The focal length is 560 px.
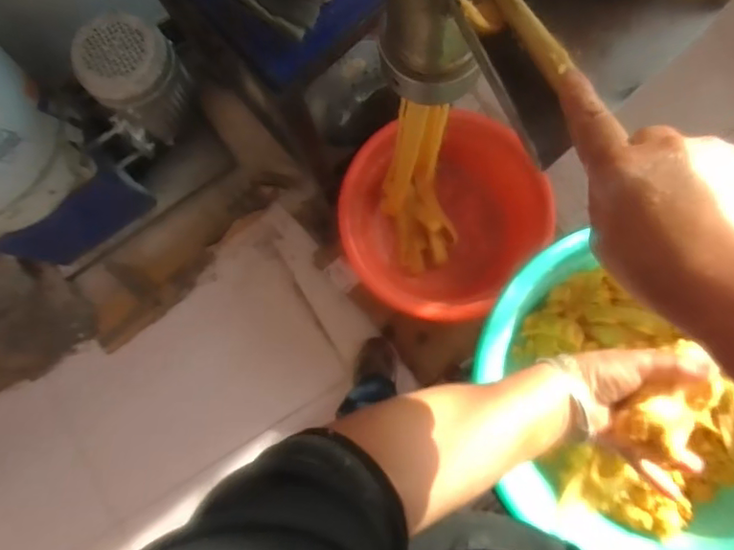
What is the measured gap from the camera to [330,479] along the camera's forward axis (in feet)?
0.945

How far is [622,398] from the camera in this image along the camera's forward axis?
1.519ft

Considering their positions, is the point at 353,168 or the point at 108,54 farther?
the point at 353,168

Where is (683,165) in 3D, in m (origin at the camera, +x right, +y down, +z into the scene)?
(0.140, -0.049, 0.242)

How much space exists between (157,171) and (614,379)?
1.174 meters

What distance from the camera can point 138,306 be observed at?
4.622 ft

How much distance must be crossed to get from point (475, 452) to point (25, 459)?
1.488m

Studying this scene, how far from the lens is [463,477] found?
380 mm

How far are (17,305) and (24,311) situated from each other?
30 mm

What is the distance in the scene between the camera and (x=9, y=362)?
4.861 feet

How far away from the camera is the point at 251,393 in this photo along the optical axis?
4.755 ft

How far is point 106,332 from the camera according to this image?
1.414 metres

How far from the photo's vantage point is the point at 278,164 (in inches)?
53.59

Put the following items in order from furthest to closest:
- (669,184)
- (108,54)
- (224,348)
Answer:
(224,348)
(108,54)
(669,184)

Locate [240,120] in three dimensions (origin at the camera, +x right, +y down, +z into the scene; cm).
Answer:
(-30.0, -36.8, 131.7)

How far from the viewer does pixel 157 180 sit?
4.443 feet

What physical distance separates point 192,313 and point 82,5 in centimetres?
72.6

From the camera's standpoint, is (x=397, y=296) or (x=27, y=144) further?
(x=397, y=296)

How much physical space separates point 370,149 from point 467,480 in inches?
35.22

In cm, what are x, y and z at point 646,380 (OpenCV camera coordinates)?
(22.5, 8.4, 45.6)

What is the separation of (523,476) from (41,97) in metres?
0.963

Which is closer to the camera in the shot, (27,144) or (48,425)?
(27,144)

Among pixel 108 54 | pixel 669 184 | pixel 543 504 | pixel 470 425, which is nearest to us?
pixel 669 184
